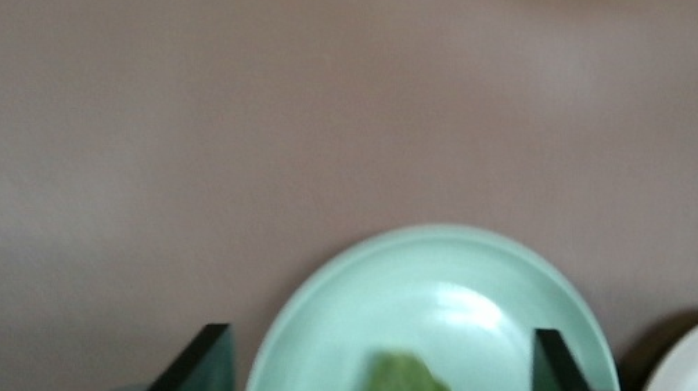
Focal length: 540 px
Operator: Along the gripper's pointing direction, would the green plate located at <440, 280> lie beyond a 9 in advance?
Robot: No.
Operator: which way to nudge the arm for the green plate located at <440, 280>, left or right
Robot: Right.
